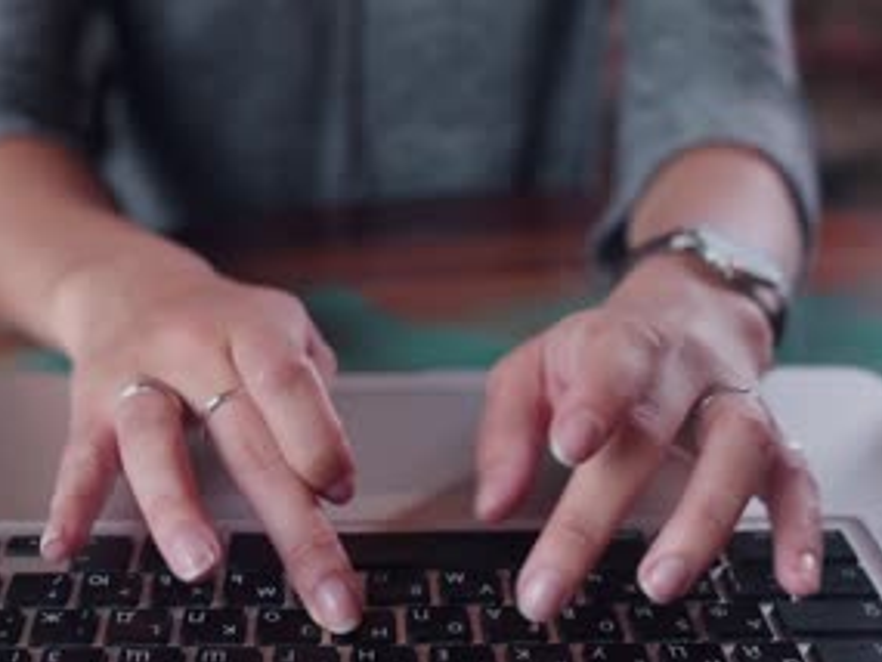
> Depth to the wristwatch seen at (725, 267), please.
approximately 835 millimetres
> Depth to the spot at (487, 298), please.
approximately 907 millimetres
> Depth to the spot at (465, 555), please.
approximately 687 millimetres
> Depth to the spot at (803, 629), please.
approximately 652 millimetres
> Depth to the spot at (273, 94), please.
approximately 1108 millimetres
